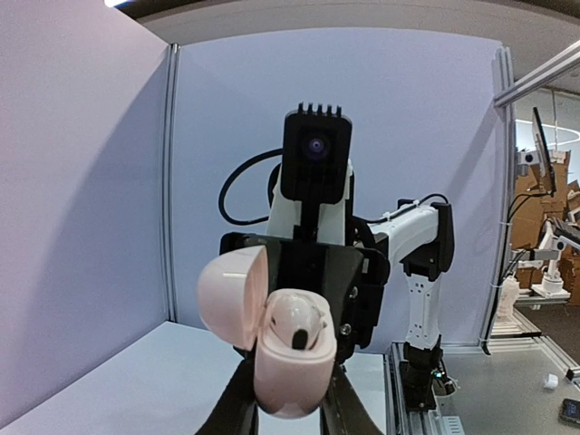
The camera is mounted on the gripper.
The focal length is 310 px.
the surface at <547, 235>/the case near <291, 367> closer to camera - the case near <291, 367>
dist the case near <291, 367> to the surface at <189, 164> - 94.7 centimeters
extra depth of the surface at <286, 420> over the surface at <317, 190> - 35.9 centimeters
